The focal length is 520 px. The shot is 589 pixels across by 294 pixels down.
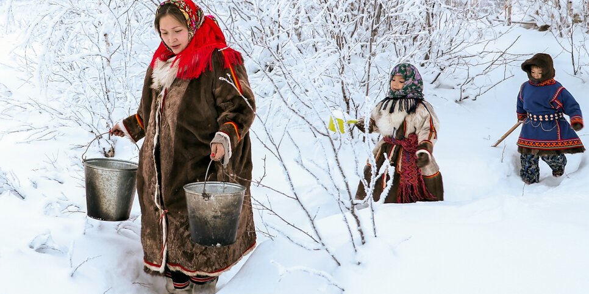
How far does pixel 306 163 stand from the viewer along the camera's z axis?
16.6ft

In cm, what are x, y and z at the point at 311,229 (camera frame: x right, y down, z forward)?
(10, 47, 294)

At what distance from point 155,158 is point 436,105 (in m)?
4.52

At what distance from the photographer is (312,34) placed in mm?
5245

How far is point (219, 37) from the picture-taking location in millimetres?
2691

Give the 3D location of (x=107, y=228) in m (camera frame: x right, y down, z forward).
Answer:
(-1.13, 0.49, 3.15)

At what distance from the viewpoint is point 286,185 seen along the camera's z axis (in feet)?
15.5

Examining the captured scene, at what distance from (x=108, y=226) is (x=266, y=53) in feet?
10.2

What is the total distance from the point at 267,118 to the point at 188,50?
2.62 m

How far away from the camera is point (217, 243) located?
236cm

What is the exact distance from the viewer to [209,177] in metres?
2.64

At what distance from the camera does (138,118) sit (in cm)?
292

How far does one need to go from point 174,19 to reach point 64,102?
317 centimetres

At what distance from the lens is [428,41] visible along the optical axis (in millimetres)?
5483

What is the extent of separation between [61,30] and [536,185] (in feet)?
14.7

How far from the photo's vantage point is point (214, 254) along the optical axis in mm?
2696

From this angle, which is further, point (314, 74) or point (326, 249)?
point (314, 74)

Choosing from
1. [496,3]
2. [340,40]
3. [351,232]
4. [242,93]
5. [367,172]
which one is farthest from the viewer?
[496,3]

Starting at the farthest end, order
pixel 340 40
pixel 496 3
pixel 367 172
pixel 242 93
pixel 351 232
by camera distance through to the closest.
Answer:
pixel 496 3, pixel 340 40, pixel 367 172, pixel 242 93, pixel 351 232

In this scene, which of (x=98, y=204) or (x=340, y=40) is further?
(x=340, y=40)

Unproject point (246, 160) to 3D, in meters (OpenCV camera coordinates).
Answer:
(-0.26, 0.08, 2.85)

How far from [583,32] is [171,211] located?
6.92 m

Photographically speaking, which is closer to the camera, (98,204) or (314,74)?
(98,204)
